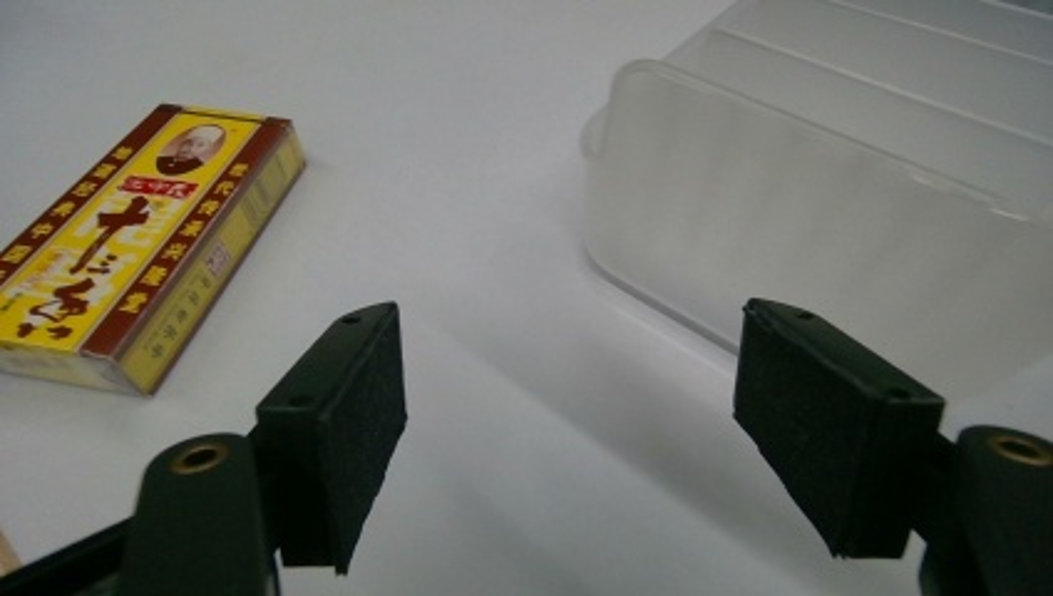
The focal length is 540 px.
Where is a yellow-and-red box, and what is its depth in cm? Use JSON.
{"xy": [117, 266], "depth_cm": 17.1}
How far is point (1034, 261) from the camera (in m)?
0.104
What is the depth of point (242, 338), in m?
0.185
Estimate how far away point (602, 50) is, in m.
0.315
